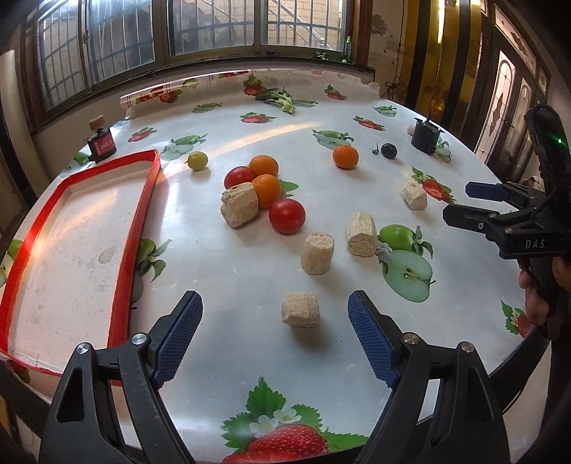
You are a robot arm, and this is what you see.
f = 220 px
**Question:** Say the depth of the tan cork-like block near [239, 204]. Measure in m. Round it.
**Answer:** 0.19 meters.

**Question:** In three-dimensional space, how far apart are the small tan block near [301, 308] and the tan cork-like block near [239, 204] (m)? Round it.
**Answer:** 0.10 meters.

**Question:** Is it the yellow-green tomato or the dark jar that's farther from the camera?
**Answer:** The dark jar.

